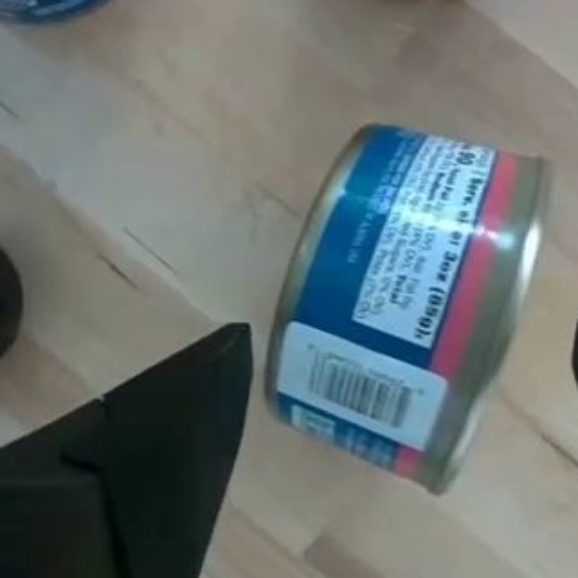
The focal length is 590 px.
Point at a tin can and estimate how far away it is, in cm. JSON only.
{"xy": [402, 301], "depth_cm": 10.9}
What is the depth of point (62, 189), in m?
0.197
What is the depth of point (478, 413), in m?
0.110
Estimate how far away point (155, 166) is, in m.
0.194
